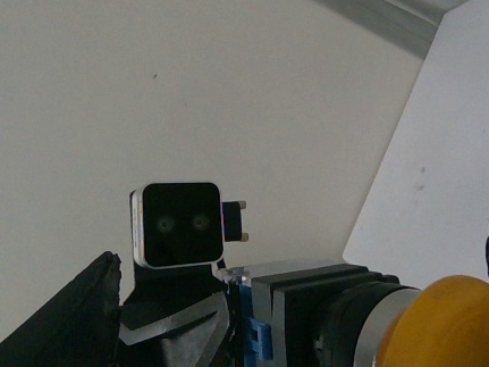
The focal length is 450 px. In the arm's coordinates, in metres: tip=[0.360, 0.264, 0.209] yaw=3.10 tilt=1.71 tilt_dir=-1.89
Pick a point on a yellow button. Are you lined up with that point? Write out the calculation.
Yellow button: pixel (454, 357)
Going straight down, the gripper lands at: (370, 296)
Error right in the image ≈ 0.008 m
Error up in the image ≈ -0.028 m
Image right, in the arm's axes = (cos(yaw), sin(yaw)) = (cos(3.10), sin(3.10)) = (-0.999, 0.042)
Image up, in the arm's axes = (-sin(yaw), cos(yaw)) = (-0.042, -0.999)
Move = error right * image right + error up * image up = 0.008 * (-0.999, 0.042) + (-0.028) * (-0.042, -0.999) = (-0.007, 0.028) m
New position = tip + move = (0.360, 0.264) + (-0.007, 0.028) = (0.353, 0.292) m
Length of the move = sqrt((-0.007)^2 + 0.028^2) = 0.029 m
Lined up (within 0.02 m)? 0.029 >= 0.02, so no
